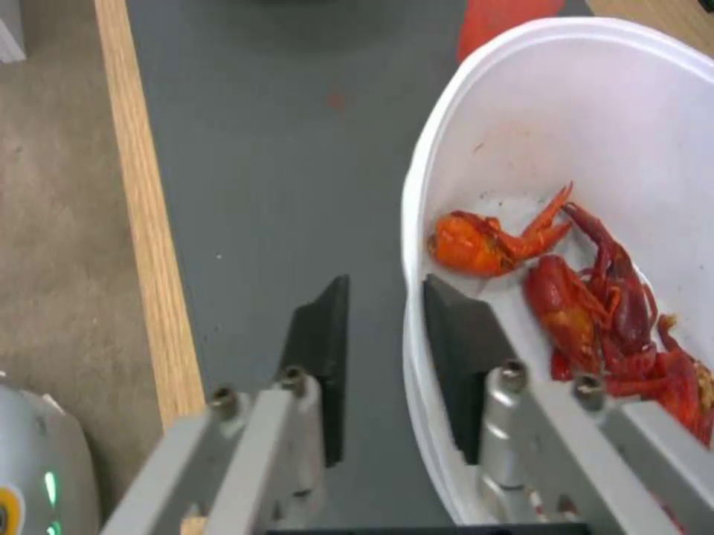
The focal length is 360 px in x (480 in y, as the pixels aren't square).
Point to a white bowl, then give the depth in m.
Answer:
(595, 111), 0.212 m

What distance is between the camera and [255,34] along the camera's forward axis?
0.894ft

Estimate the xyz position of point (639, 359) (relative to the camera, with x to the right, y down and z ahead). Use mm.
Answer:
(159, 39, 203)

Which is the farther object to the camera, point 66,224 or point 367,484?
point 66,224

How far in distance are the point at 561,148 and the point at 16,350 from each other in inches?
47.34

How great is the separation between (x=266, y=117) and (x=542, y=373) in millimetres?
219

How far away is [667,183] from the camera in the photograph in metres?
0.217

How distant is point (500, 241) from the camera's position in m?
0.217

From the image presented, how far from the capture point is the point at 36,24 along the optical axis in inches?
45.94

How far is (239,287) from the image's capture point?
210 millimetres

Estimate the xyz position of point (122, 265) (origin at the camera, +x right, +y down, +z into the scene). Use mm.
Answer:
(-653, -4, 988)

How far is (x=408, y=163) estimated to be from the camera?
25.6cm

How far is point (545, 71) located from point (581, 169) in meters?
0.069

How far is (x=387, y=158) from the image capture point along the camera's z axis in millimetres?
254

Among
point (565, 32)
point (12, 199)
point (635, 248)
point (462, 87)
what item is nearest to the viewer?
point (462, 87)

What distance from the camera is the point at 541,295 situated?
0.708 feet

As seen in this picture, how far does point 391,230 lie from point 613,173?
14.4cm

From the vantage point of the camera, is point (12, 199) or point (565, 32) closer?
point (565, 32)
